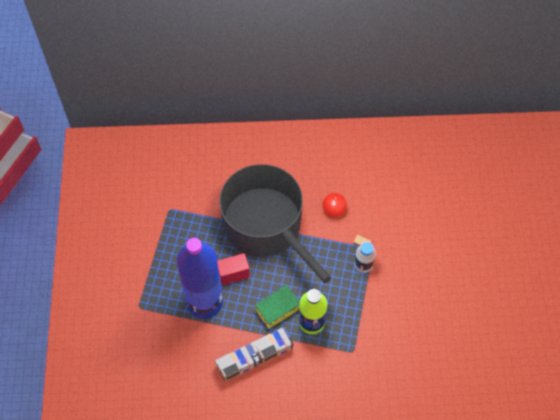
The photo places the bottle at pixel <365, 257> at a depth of 2.16 m.
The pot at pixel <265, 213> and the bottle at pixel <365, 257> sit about 0.29 m from each other.
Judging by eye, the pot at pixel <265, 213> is 2.30 m from the camera.
